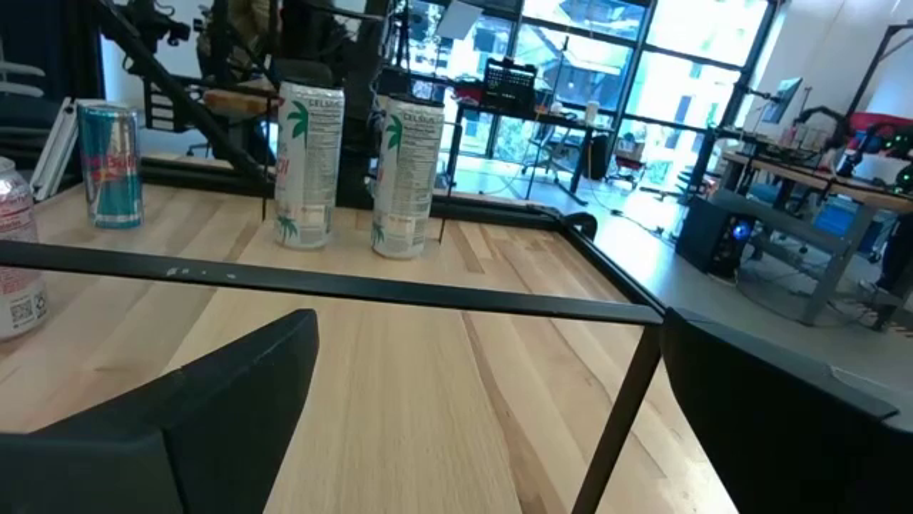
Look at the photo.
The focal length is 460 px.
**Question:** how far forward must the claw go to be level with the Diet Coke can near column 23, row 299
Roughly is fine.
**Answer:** That'd be 206 millimeters.

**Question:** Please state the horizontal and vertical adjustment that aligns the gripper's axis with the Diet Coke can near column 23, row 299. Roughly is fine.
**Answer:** Go 325 millimeters to the left and 89 millimeters down.

